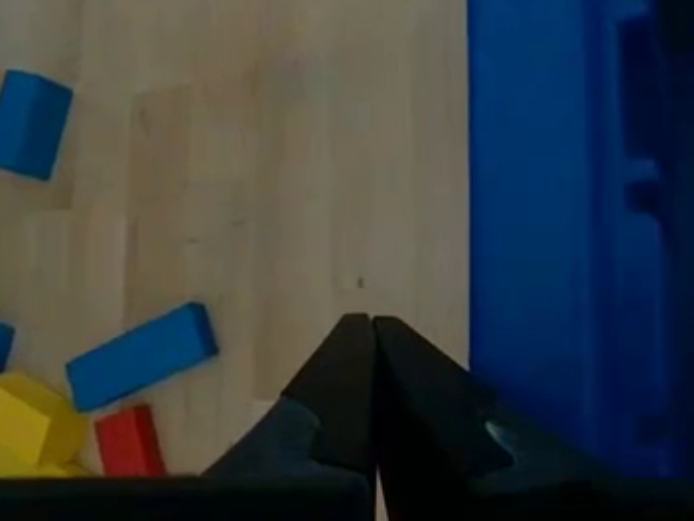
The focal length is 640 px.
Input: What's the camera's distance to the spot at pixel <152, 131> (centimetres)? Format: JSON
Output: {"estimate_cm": 37.1}
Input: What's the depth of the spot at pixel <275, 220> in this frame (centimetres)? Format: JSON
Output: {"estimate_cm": 33.6}
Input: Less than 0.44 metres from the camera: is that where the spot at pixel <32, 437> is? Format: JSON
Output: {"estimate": true}
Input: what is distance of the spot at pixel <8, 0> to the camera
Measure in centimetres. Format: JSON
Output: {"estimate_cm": 42.7}
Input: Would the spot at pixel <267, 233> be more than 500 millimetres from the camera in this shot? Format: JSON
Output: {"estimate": false}
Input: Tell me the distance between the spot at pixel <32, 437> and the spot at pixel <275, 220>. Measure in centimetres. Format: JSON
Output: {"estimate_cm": 18.2}
